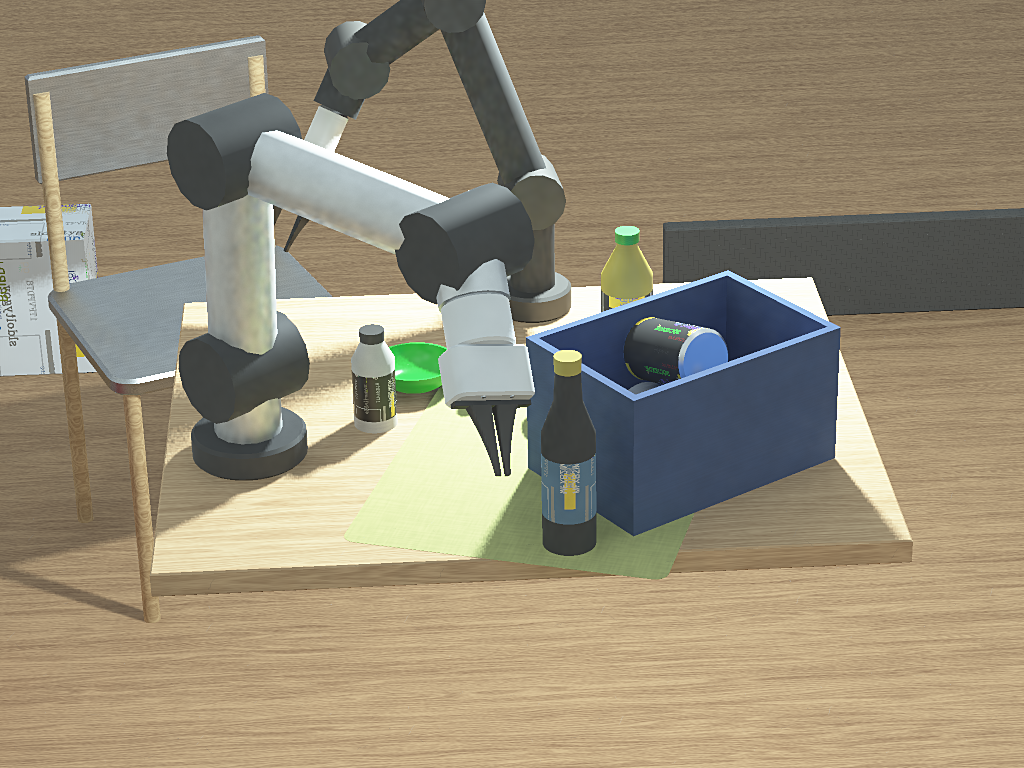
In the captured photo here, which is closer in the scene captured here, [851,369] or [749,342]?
[749,342]

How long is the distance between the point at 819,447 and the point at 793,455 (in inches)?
1.58

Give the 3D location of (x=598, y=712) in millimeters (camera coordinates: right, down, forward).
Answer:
(138, 522, 4212)

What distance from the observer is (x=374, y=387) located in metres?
3.16

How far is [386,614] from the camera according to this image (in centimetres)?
448.6

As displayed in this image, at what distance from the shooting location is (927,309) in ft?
18.05

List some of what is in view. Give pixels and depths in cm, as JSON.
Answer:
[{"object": "bottle", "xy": [373, 382], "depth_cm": 315.4}]

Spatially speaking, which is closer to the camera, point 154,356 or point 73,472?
point 154,356

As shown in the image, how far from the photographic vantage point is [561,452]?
2.86 meters

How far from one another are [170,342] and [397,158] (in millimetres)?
2006

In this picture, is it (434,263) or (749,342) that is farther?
(749,342)

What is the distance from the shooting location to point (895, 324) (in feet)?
17.90

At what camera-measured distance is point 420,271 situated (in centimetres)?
286.6

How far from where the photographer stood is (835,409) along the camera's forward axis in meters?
3.08

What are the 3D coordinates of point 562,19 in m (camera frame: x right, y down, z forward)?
(0.137, -0.989, 7.190)

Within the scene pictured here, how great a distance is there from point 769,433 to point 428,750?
1.29m

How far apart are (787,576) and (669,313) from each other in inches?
60.20

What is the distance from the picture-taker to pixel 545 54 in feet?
22.79
